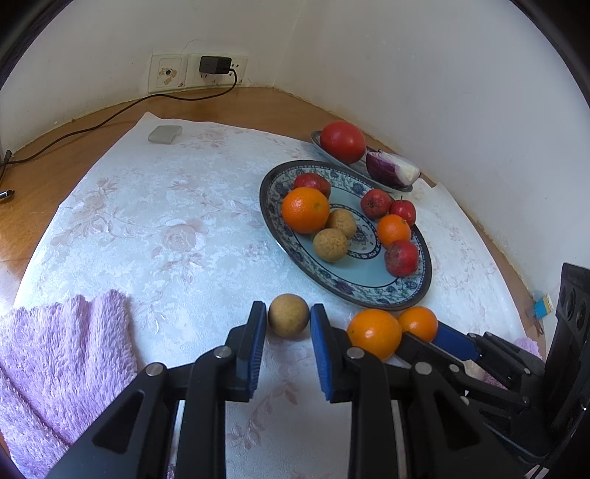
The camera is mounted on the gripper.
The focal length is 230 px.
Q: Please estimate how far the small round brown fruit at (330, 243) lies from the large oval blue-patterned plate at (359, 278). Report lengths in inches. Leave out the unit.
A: 1.5
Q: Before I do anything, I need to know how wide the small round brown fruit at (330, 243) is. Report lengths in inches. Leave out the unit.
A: 0.9
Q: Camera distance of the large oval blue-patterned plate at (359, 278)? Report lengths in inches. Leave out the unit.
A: 6.5
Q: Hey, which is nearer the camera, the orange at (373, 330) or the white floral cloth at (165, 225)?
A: orange
